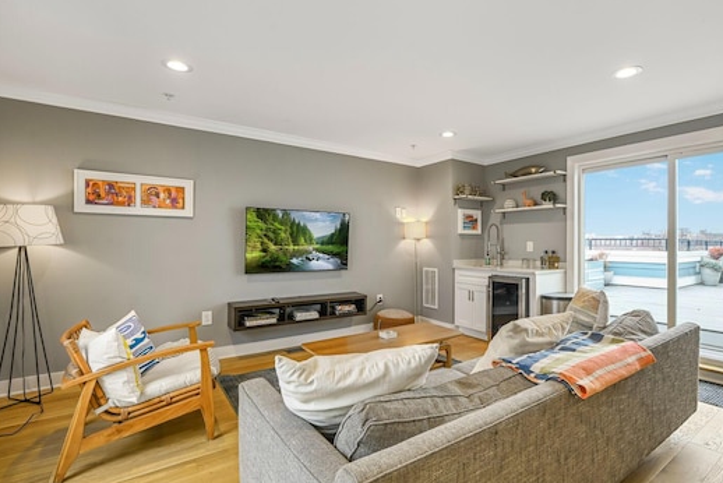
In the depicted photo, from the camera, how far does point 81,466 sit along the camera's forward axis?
2167mm

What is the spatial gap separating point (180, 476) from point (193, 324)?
117cm

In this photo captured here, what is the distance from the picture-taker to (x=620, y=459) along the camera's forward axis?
1.55 metres

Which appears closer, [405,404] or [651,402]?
[405,404]

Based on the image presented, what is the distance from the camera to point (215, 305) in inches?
153

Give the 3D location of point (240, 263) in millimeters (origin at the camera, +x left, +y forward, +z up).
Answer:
(1232, 4010, -221)

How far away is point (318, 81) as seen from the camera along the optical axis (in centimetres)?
275

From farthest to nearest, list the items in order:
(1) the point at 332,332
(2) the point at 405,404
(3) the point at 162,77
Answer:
(1) the point at 332,332, (3) the point at 162,77, (2) the point at 405,404

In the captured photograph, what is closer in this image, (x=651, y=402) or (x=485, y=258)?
(x=651, y=402)

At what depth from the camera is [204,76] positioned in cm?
274

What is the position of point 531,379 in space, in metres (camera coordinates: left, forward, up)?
(-0.64, 1.35, -0.51)

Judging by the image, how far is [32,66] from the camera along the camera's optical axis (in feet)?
8.84

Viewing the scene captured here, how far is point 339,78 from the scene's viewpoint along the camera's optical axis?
2.69m

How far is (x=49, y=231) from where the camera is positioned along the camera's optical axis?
2.86 m

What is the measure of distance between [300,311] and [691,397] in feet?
10.8

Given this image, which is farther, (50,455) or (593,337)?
(50,455)

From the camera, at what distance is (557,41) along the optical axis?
2.08 m

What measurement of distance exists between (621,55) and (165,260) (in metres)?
3.98

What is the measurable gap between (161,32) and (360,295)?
3.16 metres

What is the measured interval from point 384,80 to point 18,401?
11.9 feet

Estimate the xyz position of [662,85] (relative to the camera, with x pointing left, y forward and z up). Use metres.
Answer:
(-2.27, 2.60, 1.17)

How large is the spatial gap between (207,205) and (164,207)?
1.22 feet

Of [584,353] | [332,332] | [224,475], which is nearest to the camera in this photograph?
[584,353]
